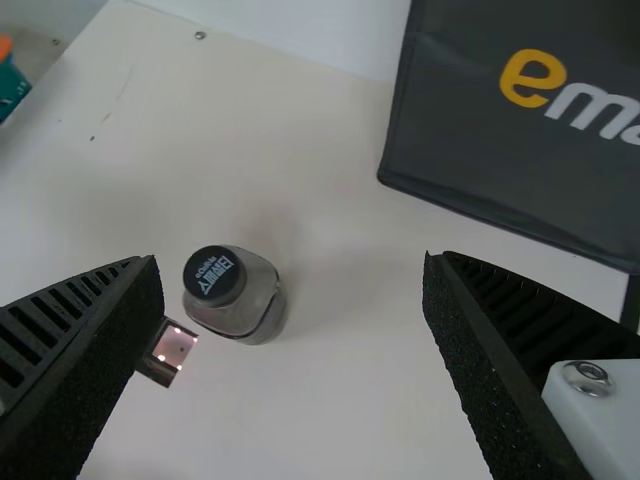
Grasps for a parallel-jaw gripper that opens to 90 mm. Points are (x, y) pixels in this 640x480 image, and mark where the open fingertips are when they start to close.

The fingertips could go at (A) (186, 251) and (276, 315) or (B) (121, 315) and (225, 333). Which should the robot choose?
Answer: A

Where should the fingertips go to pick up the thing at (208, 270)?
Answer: [[173, 271], [282, 305]]

